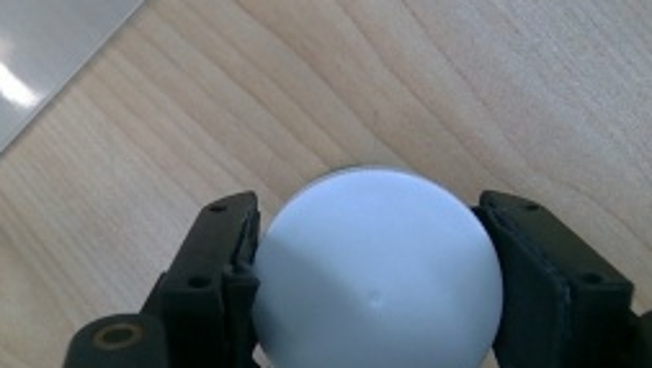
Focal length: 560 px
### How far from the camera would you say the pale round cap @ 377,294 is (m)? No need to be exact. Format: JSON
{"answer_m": 0.09}

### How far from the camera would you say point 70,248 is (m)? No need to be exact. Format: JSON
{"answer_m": 0.14}

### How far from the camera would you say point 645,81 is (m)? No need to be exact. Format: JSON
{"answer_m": 0.14}

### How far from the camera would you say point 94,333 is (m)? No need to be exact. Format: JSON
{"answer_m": 0.07}

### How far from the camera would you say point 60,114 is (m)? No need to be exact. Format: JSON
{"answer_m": 0.14}

